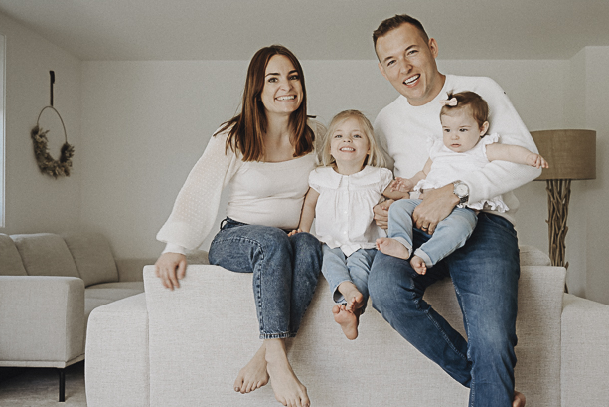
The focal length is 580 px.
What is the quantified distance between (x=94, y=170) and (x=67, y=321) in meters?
2.98

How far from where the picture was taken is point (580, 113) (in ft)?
15.7

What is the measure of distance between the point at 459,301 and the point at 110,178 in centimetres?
454

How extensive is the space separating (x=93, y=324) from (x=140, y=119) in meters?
3.99

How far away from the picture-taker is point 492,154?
1.75 metres

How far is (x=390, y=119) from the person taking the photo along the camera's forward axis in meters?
2.09

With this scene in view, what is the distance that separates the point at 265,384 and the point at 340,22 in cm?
322

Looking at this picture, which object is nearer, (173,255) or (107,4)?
(173,255)

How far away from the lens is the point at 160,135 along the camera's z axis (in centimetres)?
549

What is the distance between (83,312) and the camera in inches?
118

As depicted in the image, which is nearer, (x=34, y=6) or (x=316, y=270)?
(x=316, y=270)

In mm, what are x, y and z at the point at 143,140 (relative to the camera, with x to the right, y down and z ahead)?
(-1463, -570, 5507)

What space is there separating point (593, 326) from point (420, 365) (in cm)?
51

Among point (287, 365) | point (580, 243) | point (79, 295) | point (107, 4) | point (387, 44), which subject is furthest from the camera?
point (580, 243)

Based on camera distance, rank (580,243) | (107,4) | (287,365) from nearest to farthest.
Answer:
1. (287,365)
2. (107,4)
3. (580,243)

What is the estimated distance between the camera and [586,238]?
15.4 feet

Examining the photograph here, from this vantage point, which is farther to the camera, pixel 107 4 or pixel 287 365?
pixel 107 4

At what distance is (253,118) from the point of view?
2083 millimetres

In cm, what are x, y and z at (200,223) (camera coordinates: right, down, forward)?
(-34, 7, 193)

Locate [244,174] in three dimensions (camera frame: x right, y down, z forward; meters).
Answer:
(-0.20, -0.10, 2.05)

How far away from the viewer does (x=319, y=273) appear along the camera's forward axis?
5.63 ft

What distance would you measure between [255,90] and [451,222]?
0.92 metres

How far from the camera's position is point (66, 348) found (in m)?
2.78
